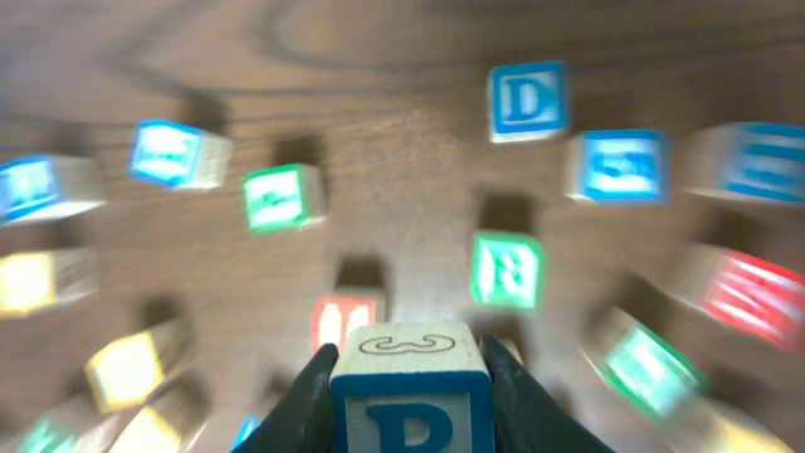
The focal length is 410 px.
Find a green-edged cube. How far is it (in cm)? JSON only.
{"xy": [510, 257], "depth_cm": 18.9}
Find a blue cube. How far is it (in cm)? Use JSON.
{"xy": [619, 157], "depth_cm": 17.9}
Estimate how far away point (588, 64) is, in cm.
20.7
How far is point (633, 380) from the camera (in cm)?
18.4
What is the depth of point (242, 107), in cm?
23.8
